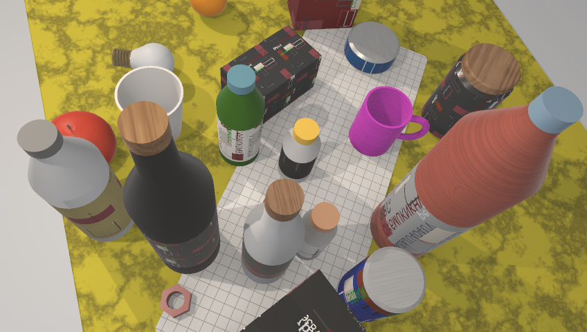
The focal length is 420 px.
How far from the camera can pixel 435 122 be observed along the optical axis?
616 millimetres

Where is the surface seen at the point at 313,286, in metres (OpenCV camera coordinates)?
(0.016, 0.094, 0.327)

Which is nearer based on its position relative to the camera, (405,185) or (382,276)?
(382,276)

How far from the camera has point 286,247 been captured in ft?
1.246

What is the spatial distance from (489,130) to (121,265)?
1.414ft

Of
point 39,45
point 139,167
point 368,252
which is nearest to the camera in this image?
point 139,167

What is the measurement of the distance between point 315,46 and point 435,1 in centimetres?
26.3

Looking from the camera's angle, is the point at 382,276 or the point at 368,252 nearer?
the point at 382,276

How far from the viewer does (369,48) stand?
65.2 cm

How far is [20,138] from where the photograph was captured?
33.3 centimetres

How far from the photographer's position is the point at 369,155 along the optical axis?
611mm

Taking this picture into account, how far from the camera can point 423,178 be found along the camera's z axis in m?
0.406

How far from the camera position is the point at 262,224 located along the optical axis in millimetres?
362

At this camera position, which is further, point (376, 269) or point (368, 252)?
point (368, 252)

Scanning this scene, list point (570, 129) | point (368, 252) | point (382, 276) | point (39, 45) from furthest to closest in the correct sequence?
1. point (570, 129)
2. point (39, 45)
3. point (368, 252)
4. point (382, 276)

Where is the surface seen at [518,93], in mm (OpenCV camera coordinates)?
(380, -122, 702)

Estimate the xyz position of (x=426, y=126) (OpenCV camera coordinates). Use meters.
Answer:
(0.182, -0.054, 0.570)

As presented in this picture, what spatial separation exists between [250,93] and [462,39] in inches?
18.47

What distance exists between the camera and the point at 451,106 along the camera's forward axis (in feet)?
1.885

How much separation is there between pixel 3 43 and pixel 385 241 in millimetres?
1753

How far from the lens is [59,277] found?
1299 mm

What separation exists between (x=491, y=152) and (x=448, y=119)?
0.919 ft

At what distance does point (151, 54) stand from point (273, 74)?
174 mm
